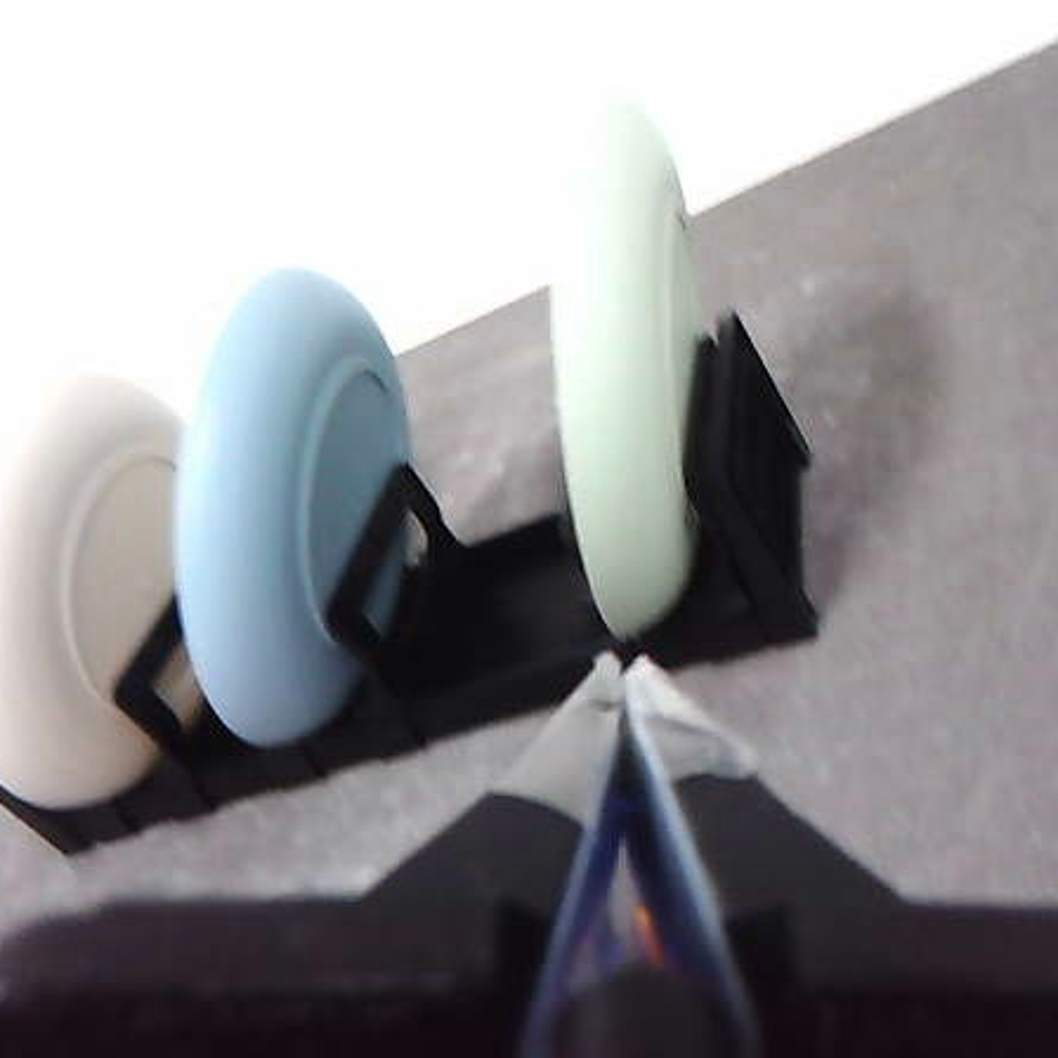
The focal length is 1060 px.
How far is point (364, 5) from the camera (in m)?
0.736
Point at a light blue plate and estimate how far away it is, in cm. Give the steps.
Location: (294, 442)
Edge pixels: (232, 731), (332, 284)
Span in the image = sqrt((332 - 232)^2 + (731 - 284)^2) = 458 px
Actual span ≈ 18.3 cm
Distance from the camera = focal length * actual span / span in the image = 1060 * 18.3 / 458 = 42.4 cm
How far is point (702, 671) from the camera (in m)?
0.407
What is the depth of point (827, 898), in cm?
7.9
